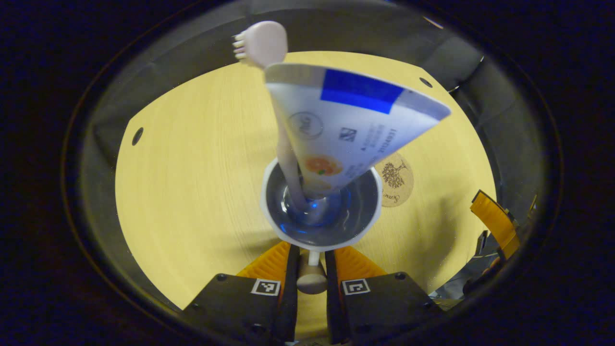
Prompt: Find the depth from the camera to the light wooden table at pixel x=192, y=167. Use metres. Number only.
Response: 0.189

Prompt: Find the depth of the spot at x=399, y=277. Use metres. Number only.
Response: 0.061

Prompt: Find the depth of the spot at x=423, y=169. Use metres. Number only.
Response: 0.214

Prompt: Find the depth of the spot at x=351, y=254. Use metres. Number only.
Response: 0.102

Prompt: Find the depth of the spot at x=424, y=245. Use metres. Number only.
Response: 0.185

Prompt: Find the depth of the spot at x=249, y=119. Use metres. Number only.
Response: 0.203

